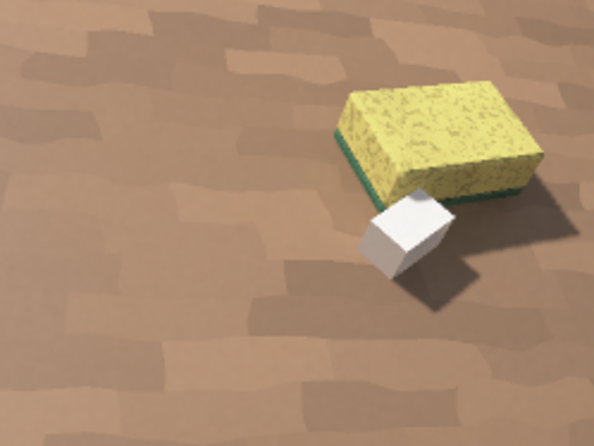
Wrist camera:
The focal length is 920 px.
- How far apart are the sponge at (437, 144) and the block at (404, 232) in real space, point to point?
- ~6 centimeters
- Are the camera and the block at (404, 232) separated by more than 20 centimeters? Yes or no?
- Yes
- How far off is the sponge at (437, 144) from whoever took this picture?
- ~45 centimeters
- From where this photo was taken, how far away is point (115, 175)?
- ~42 centimeters
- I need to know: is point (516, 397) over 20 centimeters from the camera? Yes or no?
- Yes
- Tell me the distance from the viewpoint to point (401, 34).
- ~56 centimeters
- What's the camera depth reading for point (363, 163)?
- ~46 centimeters
